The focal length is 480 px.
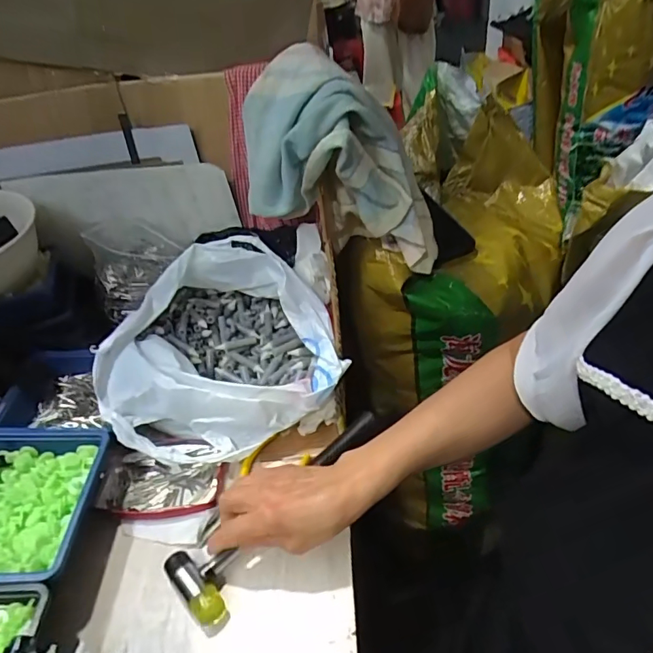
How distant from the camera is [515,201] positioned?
0.690 meters

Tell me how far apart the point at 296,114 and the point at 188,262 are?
0.206 m

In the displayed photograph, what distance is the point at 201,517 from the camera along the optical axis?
450 mm

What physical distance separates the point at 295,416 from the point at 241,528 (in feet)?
0.430

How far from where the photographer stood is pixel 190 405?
18.94 inches

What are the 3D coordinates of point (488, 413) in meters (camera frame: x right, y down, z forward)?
(0.135, 0.073, 0.403)

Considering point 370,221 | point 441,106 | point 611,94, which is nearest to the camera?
point 370,221

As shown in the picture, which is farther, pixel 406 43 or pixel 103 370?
pixel 406 43

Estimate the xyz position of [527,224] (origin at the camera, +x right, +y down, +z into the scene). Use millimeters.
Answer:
(281, -142, 674)

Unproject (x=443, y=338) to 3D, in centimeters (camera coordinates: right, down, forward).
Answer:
(13.8, 1.4, 56.6)

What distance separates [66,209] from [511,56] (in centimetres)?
189.5

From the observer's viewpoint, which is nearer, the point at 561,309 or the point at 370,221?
the point at 561,309

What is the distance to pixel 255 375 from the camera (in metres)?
0.558

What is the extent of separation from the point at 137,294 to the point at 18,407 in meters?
0.182

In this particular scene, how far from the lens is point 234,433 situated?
485mm

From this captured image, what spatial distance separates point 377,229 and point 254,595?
0.359 m

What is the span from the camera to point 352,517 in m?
0.379

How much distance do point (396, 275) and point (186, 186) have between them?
0.285m

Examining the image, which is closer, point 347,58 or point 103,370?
point 103,370

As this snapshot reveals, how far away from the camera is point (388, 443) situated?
40.9cm

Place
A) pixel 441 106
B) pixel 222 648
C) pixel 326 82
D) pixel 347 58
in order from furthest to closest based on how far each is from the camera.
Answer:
1. pixel 347 58
2. pixel 441 106
3. pixel 326 82
4. pixel 222 648

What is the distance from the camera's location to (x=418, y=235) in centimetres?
49.5

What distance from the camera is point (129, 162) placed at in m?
0.600
